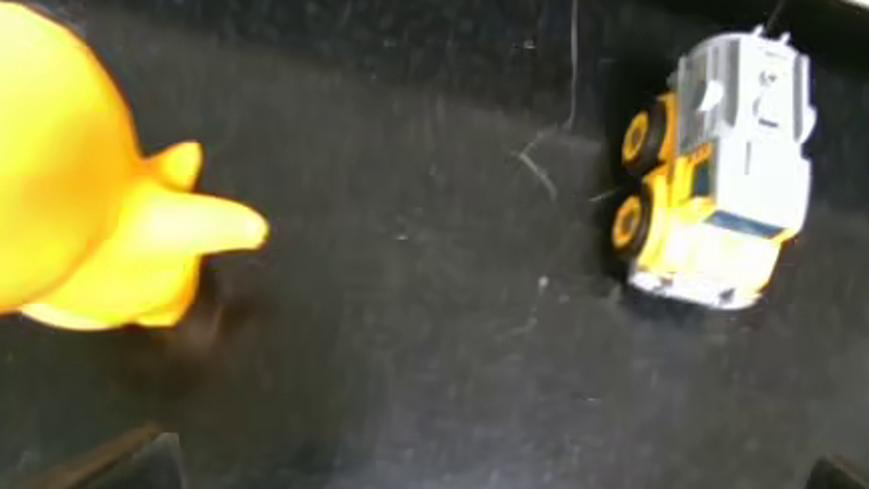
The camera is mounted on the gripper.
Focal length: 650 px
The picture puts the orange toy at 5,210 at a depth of 13 centimetres.
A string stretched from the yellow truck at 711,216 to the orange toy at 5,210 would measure 22 centimetres.
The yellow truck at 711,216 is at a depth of 25 centimetres.
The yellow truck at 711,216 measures 8 centimetres across.
